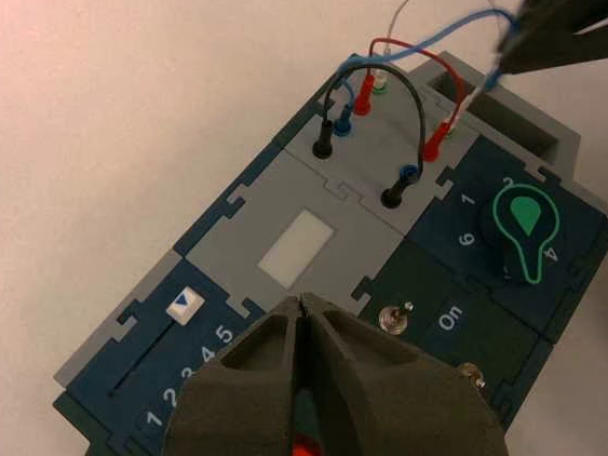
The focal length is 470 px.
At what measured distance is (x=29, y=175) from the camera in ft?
1.26

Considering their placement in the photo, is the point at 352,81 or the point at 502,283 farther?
the point at 352,81

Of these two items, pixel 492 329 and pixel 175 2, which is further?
pixel 175 2

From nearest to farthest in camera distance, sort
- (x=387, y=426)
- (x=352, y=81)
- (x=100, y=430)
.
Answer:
(x=387, y=426), (x=100, y=430), (x=352, y=81)

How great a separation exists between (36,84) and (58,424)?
11.79 inches

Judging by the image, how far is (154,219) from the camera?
0.38 meters

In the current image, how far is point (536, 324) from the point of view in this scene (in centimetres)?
29.7

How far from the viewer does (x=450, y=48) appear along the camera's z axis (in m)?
0.48

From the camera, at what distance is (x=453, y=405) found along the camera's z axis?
0.07 m

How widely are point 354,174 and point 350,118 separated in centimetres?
4.4

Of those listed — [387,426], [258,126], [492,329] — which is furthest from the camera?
[258,126]

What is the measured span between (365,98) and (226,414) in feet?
0.94

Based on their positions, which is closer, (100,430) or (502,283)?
(100,430)

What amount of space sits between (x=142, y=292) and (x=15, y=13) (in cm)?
35.5

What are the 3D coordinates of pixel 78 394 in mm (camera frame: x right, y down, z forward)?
(-126, 93, 250)

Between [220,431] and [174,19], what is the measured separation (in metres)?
0.47

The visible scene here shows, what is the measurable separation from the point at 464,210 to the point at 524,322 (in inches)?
3.11

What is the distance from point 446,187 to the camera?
32.3 cm

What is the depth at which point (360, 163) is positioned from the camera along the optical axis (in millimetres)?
322

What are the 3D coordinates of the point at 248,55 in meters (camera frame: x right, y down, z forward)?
(-0.054, -0.167, 0.451)

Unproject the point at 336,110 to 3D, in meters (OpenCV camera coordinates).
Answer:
(0.022, -0.083, 0.335)

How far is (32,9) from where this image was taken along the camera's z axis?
0.45m

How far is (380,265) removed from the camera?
29.8cm
